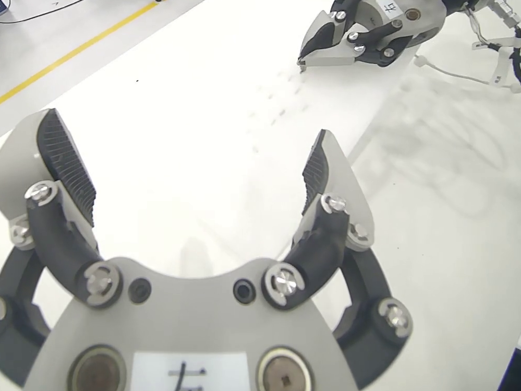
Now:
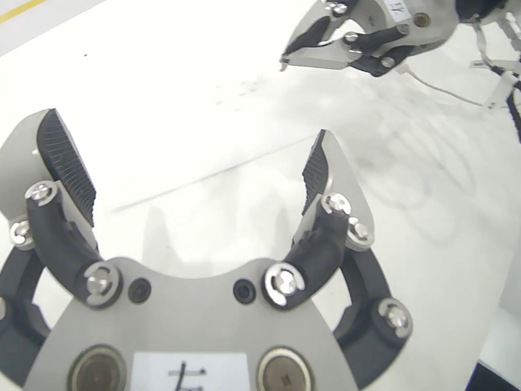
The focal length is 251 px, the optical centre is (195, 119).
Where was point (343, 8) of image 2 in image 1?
[343, 14]
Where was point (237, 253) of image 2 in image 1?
[277, 231]
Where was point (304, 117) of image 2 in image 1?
[330, 113]
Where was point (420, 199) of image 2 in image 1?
[451, 177]
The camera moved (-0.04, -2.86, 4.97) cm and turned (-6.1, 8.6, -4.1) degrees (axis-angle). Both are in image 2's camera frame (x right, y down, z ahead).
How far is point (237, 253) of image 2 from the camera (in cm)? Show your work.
In image 1: (277, 231)
Lens distortion: small
Corrected for the turn = (277, 231) rotated by (6.1, -8.6, 4.1) degrees = (228, 201)
Parallax in y = 201 - 253 = -52 px
Pixels from centre = 201 - 119 = 82 px
Depth = (focal length · move down - pixels from centre · move ahead) / parallax = (251 · (-2.86) - 82 · 4.97) / (-52) = (-717.86 - 407.54) / (-52) = -1125.4 / (-52) = 21.6 cm
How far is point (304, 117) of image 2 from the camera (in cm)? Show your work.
In image 1: (330, 113)
Lens distortion: small
Corrected for the turn = (330, 113) rotated by (6.1, -8.6, 4.1) degrees = (286, 95)
Parallax in y = 95 - 117 = -22 px
Pixels from centre = 95 - 119 = -24 px
Depth = (focal length · move down - pixels from centre · move ahead) / parallax = (251 · (-2.86) - (-24) · 4.97) / (-22) = (-717.86 - (-119.28)) / (-22) = -598.58 / (-22) = 27.2 cm
